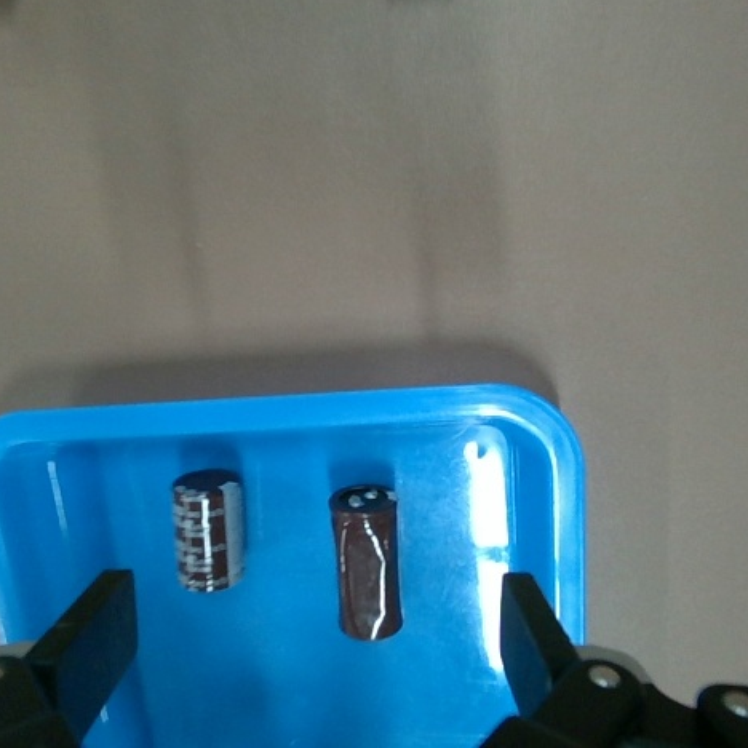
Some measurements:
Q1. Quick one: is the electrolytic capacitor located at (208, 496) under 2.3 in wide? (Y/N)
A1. Y

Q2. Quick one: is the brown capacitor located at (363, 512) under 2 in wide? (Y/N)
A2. Y

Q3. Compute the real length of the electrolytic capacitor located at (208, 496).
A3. The true length of the electrolytic capacitor located at (208, 496), not its pixel size, is 2.0 in.

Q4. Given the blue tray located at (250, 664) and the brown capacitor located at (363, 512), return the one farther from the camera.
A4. Ranking the blue tray located at (250, 664) and the brown capacitor located at (363, 512) by depth, the farther comes out as the blue tray.

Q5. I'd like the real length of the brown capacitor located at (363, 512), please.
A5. Along its longest axis, the brown capacitor located at (363, 512) measures 2.5 in.

